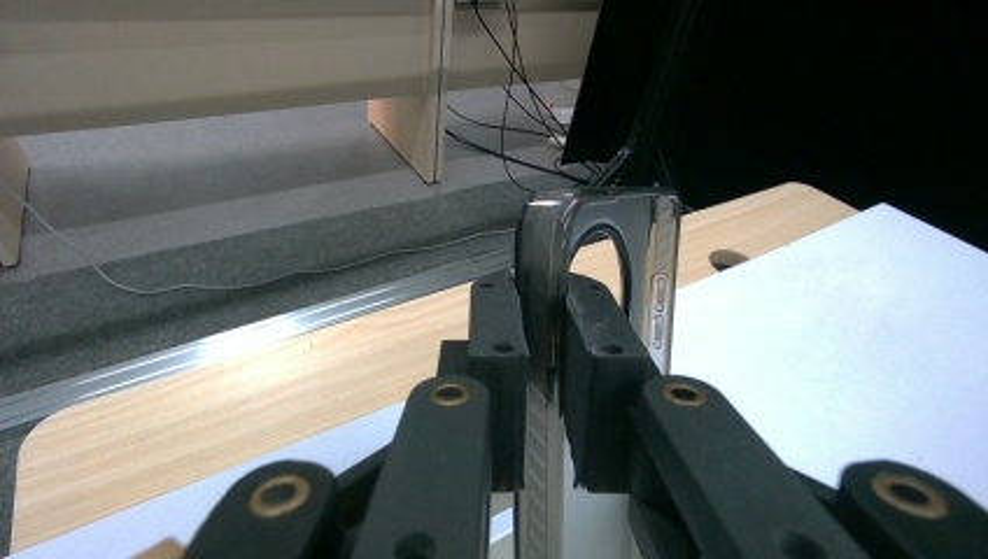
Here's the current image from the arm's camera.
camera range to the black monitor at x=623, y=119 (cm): 150.2
